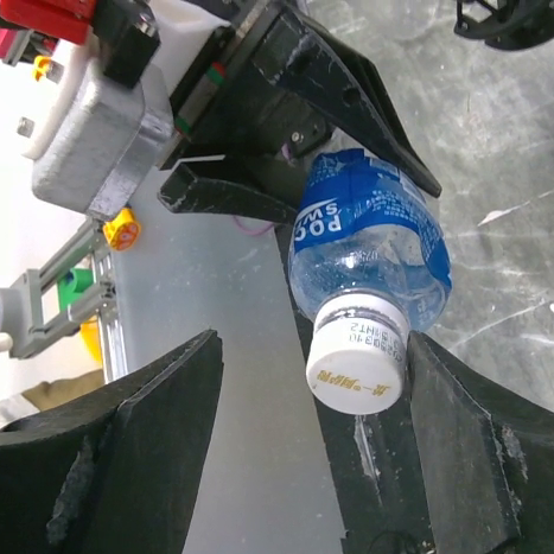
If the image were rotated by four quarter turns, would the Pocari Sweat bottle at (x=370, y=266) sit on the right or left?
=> right
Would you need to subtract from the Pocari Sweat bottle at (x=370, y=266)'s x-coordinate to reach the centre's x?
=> yes
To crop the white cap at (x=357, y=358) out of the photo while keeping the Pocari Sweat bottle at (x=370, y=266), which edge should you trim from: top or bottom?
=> bottom
